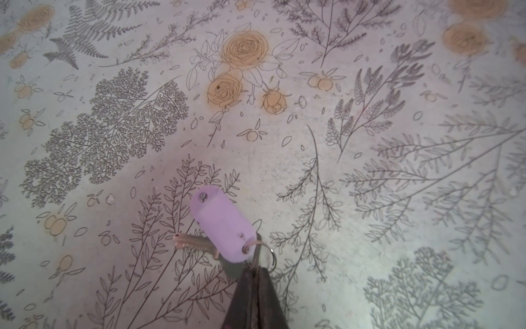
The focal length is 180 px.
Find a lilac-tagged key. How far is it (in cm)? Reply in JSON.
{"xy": [222, 225], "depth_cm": 9.8}
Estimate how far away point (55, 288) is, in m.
0.109
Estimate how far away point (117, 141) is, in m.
0.137
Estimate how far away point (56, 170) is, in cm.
13.5
